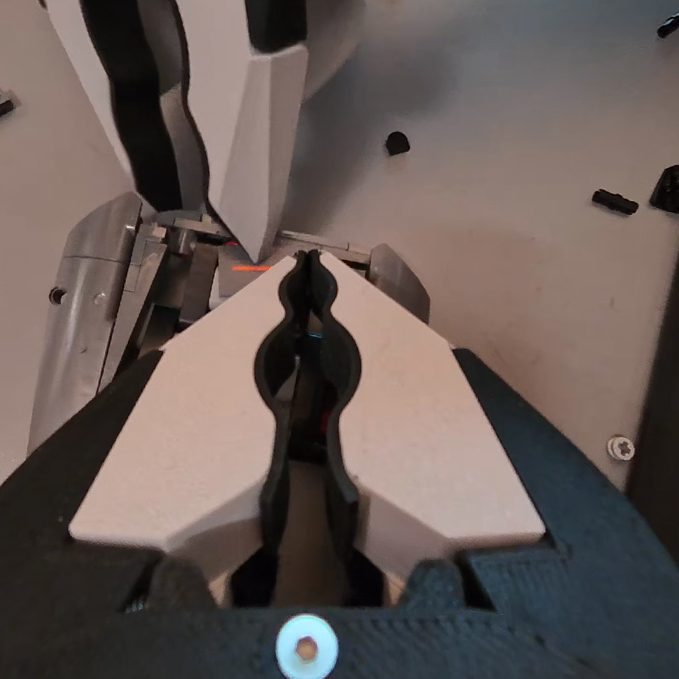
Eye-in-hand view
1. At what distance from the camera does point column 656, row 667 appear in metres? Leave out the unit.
0.056
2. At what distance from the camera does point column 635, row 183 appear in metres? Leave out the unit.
0.203
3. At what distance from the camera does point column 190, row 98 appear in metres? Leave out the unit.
0.106
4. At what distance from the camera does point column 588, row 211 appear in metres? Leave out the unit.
0.197
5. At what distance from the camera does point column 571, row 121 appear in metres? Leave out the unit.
0.205
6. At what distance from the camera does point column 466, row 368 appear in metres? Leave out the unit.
0.092
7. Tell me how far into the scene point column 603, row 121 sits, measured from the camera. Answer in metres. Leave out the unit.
0.207
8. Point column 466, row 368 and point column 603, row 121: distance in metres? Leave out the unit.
0.173
